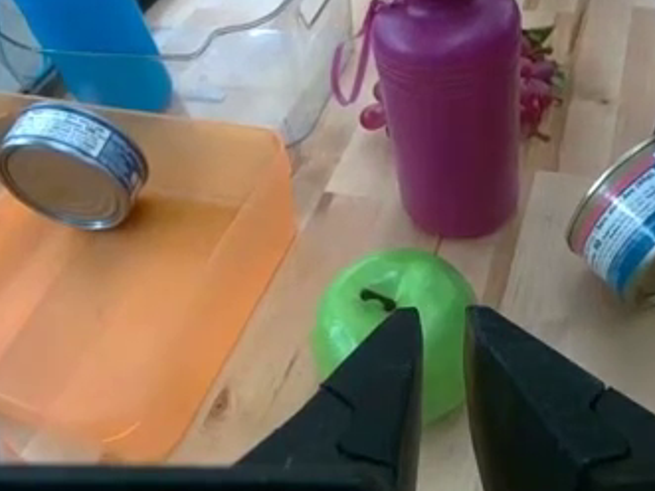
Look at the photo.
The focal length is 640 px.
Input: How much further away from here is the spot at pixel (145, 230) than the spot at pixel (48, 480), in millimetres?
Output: 402 millimetres.
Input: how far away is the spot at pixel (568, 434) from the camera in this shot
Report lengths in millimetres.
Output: 63 millimetres.
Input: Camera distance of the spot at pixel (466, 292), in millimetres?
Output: 288 millimetres.
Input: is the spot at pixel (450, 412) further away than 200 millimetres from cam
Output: Yes.
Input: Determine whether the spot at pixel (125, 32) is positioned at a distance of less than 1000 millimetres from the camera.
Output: Yes.
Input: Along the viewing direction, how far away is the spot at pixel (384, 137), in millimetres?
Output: 450 millimetres.
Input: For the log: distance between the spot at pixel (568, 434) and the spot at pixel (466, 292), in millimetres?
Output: 228 millimetres.
